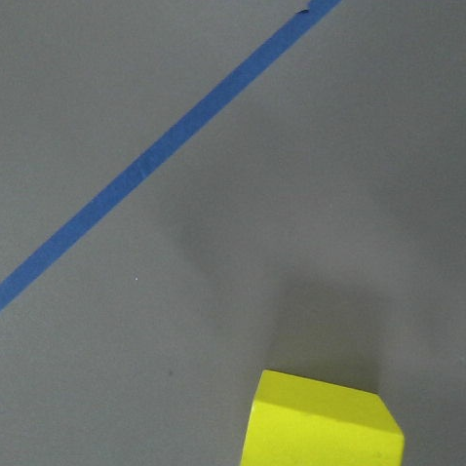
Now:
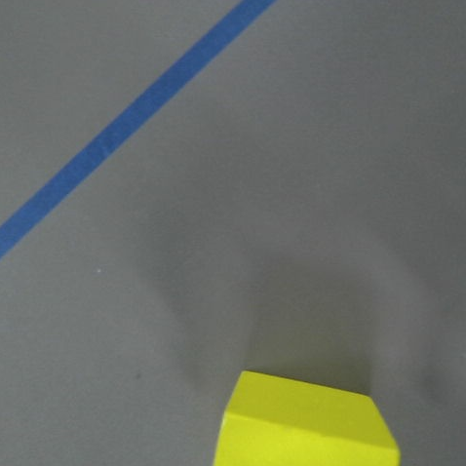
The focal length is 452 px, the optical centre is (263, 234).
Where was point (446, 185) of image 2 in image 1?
[446, 207]
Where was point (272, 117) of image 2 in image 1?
[292, 145]
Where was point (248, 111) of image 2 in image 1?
[270, 139]
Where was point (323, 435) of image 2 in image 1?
[338, 421]
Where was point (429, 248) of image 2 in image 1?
[430, 262]
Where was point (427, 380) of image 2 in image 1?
[428, 380]
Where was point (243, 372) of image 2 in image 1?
[264, 371]
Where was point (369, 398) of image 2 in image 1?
[377, 395]
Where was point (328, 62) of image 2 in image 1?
[341, 98]
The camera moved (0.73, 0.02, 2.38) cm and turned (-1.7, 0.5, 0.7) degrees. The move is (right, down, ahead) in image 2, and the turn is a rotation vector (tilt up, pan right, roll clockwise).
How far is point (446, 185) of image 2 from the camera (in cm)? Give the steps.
In image 1: (446, 207)
Lens distortion: small
With the camera's turn undone = (446, 207) rotated by (1.7, -0.5, -0.7) degrees = (441, 191)
Disparity in y = 191 - 185 = 6 px, too small to triangulate
Estimated depth ≈ 18.1 cm
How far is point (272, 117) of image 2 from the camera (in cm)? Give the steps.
In image 1: (292, 145)
Lens distortion: small
With the camera's turn undone = (292, 145) rotated by (1.7, -0.5, -0.7) degrees = (287, 131)
Disparity in x = 287 - 272 = 15 px
Pixels from centre = 287 - 263 = 24 px
Depth = (focal length × move right - pixels from centre × move ahead) / disparity = (452 × 0.73 - 24 × 2.38) / 15 = (329.96 - 57.12) / 15 = 272.84 / 15 = 18.2 cm
